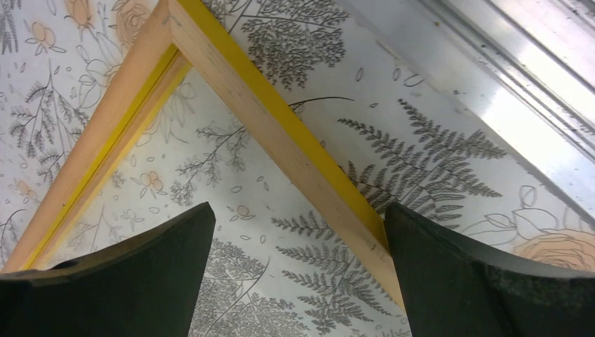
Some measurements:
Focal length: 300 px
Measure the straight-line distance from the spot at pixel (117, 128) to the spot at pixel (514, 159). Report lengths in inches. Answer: I'd say 7.8 inches.
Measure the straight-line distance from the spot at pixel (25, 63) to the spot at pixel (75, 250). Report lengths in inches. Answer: I'd say 6.0 inches.
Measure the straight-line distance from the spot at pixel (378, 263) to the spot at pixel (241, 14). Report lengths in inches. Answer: I'd say 5.3 inches.
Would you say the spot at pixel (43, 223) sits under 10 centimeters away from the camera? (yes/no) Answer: no
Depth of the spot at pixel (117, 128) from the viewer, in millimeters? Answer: About 171 millimeters.
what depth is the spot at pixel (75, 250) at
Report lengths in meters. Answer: Somewhere near 0.259 meters.
